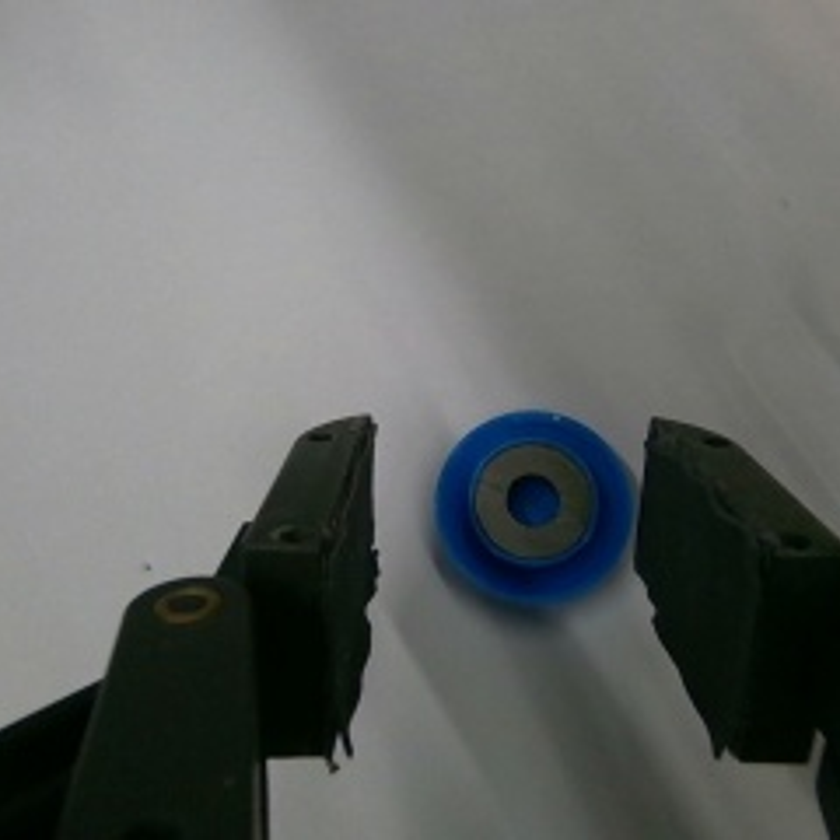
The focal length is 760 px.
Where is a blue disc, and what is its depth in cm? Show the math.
Pixel: (533, 495)
Opposite edges: (533, 411), (533, 603)
Size in pixels = 603 − 411 = 192 px
True size ≈ 3.0 cm
Distance = focal length × true size ÷ size in pixels = 760 × 3.0 ÷ 192 = 11.9 cm
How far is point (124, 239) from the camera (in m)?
0.144
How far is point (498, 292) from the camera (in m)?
0.135
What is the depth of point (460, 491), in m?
0.118
